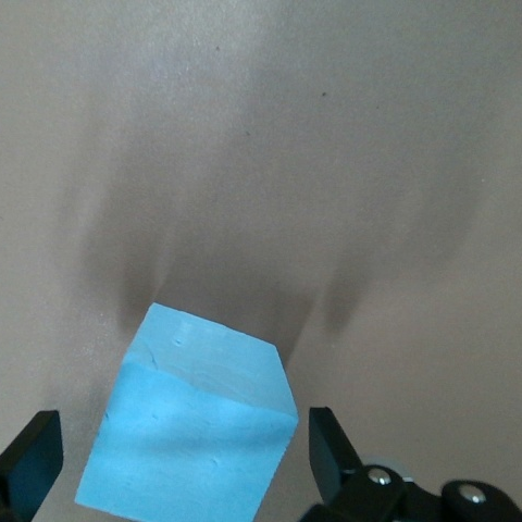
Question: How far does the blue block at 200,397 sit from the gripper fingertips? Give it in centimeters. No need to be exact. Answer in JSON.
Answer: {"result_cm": 4}

